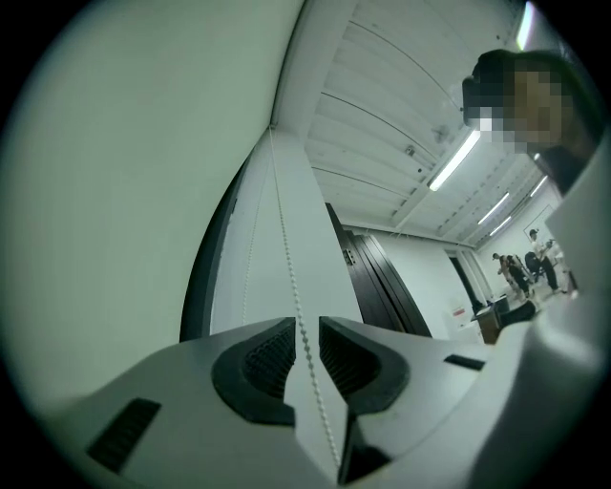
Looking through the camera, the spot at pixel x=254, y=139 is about 474mm away.
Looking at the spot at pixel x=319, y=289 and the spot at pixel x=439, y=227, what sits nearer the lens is the spot at pixel x=319, y=289.
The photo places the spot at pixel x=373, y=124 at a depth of 1118mm.
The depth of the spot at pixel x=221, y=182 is 244mm.
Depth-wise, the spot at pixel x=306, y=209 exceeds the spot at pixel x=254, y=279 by 151mm.
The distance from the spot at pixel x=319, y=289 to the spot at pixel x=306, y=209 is 220mm.
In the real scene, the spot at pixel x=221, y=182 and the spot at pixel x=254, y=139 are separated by 375mm, point to point.
